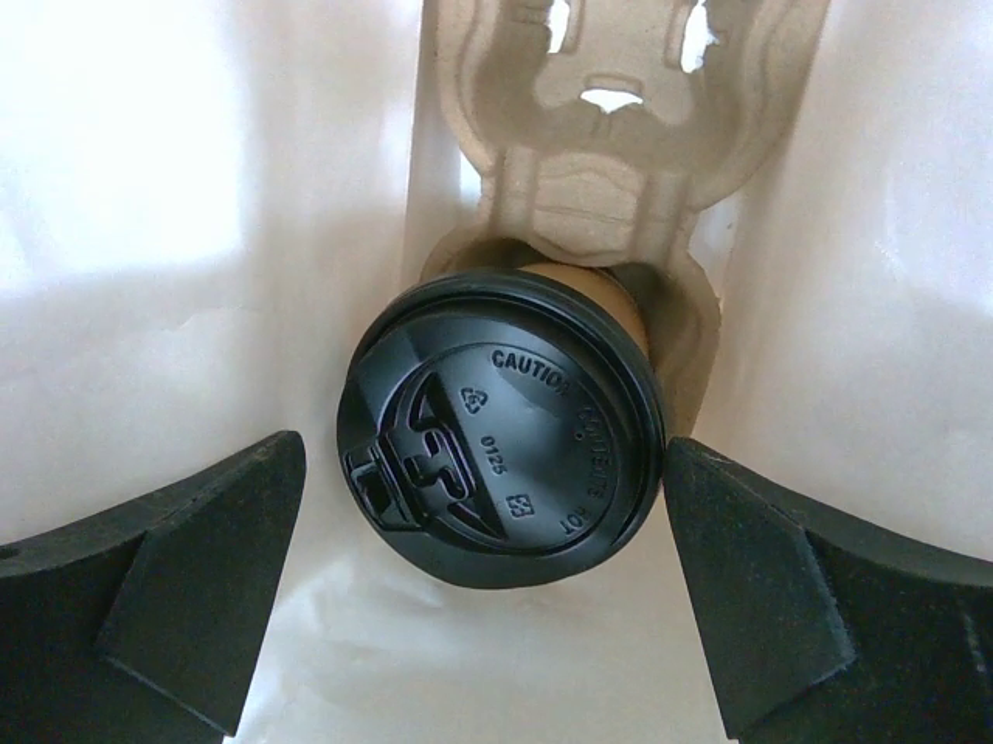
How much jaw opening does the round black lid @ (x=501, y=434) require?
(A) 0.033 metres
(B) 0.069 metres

(B) 0.069 metres

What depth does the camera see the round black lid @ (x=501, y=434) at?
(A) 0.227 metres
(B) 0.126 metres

(B) 0.126 metres

